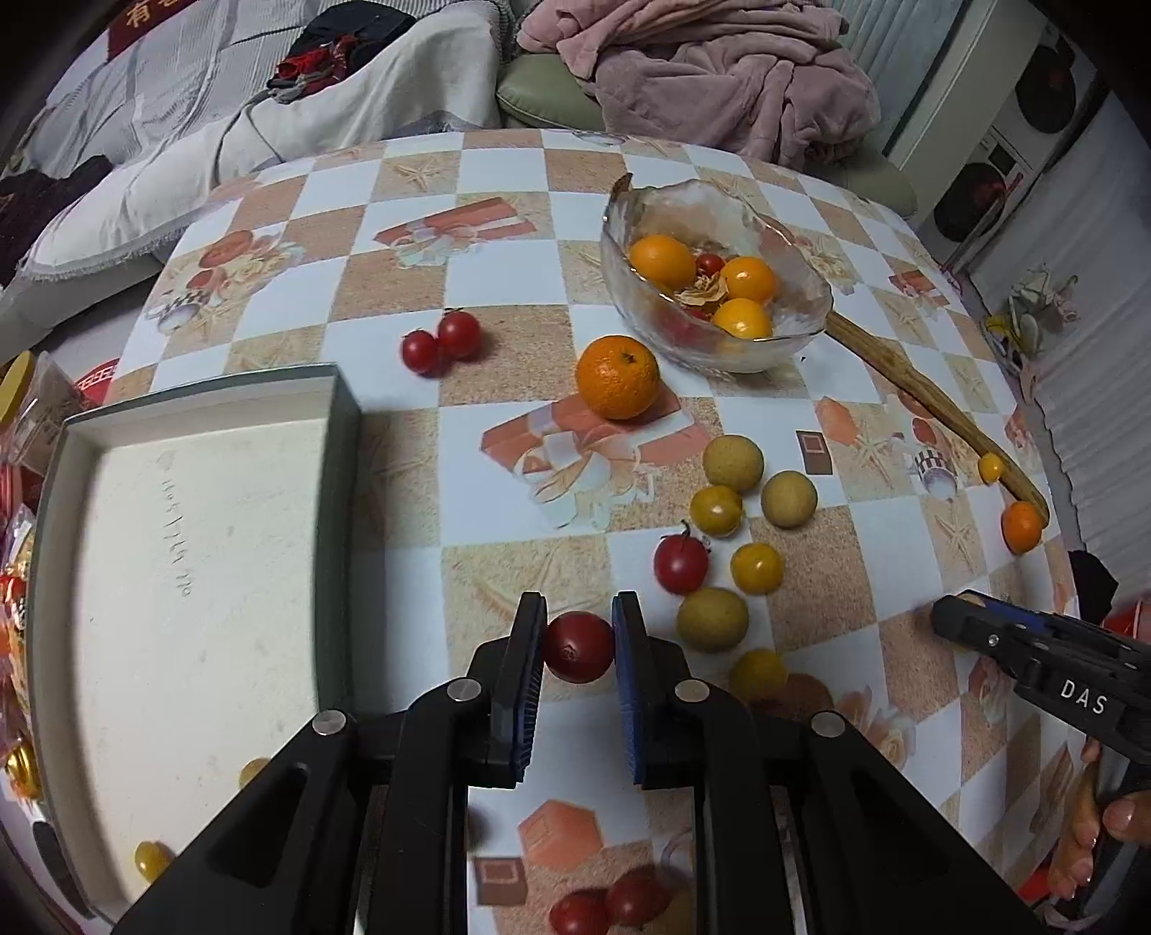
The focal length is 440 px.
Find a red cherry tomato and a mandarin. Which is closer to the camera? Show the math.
Red cherry tomato: at (578, 646), depth ≈ 11.0 cm
Mandarin: at (617, 377), depth ≈ 17.6 cm
Compare the depths: 11.0 < 17.6
Closer: red cherry tomato
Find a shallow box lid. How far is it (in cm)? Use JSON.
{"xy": [346, 432], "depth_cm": 16.4}
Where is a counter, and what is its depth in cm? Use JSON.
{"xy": [504, 303], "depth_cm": 21.9}
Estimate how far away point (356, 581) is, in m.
0.157
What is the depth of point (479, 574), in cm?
16.5
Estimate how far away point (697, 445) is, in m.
0.201
